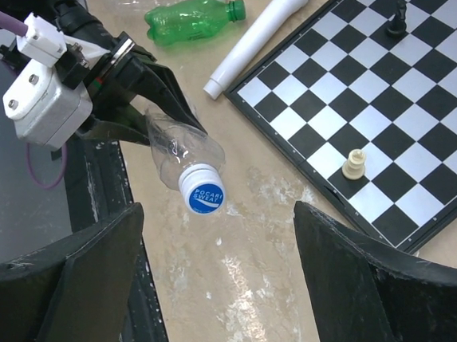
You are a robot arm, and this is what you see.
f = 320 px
<question>Considering only the white cap at <200, 184> and the bottle at <196, 18>, is the white cap at <200, 184> in the background or the foreground? Answer in JSON.</question>
<answer>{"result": "the foreground"}</answer>
<question>Making a collage where they overlap and the real depth order is kept, which of the white cap at <200, 184> or the bottle at <196, 18> goes in front? Answer in JSON.</question>
<answer>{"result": "the white cap"}</answer>
